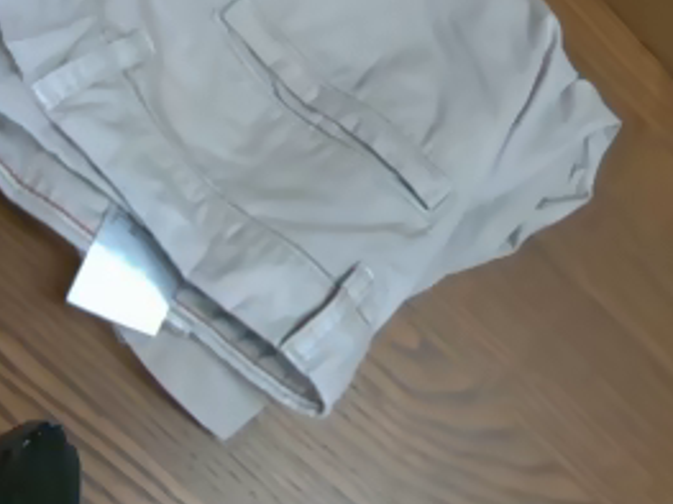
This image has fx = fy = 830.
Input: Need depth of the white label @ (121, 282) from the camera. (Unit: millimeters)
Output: 343 millimeters, roughly.
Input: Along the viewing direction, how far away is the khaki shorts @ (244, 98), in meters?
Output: The khaki shorts @ (244, 98) sits about 0.383 meters away.
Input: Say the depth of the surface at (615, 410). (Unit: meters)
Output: Roughly 0.456 meters from the viewpoint.
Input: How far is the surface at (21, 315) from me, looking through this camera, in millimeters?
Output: Maybe 372 millimeters.
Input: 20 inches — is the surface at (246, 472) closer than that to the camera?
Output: Yes
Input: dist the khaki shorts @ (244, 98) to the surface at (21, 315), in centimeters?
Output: Just about 12.9 centimeters.
